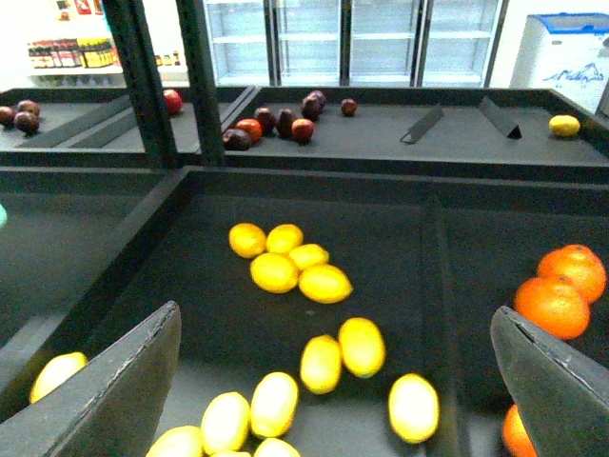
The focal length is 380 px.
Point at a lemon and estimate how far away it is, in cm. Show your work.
Position in the image: (422, 416)
Opposite edges: (388, 408), (439, 408)
Apparent size = 439 − 388 = 51 px
Actual size ≈ 5.9 cm
Distance from the camera = focal length × actual size ÷ apparent size = 380 × 5.9 ÷ 51 = 44.0 cm
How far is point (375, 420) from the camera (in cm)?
49.3
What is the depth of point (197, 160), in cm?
103.5
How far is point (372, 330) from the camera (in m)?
0.560
